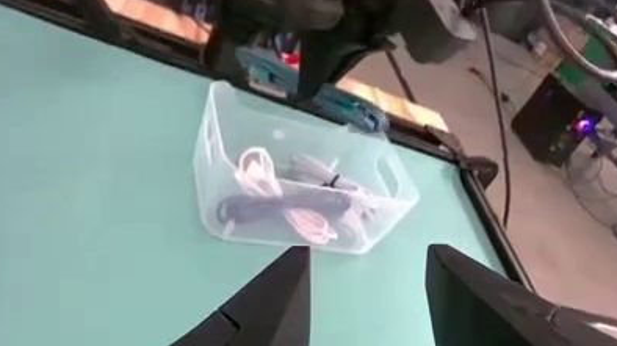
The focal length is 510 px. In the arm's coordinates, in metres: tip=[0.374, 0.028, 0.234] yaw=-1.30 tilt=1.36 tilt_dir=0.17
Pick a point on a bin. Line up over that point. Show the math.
Bin: pixel (306, 190)
Where the gripper would land: below the picture
Gap right in the picture ≈ 0.038 m
Gap up in the picture ≈ 0.267 m
Picture right, in the arm's axes = (cos(yaw), sin(yaw)) = (cos(-1.30), sin(-1.30)) = (0.267, -0.964)
Picture up, in the arm's axes = (-sin(yaw), cos(yaw)) = (0.964, 0.267)
Move = gap right × picture right + gap up × picture up = 0.038 × (0.267, -0.964) + 0.267 × (0.964, 0.267) = (0.268, 0.035) m
New position = tip + move = (0.374, 0.028) + (0.268, 0.035) = (0.642, 0.063) m
Distance to move = √(0.268² + 0.035²) = 0.270 m
Lined up to begin with (within 0.02 m)? 0.270 ≥ 0.02, so no
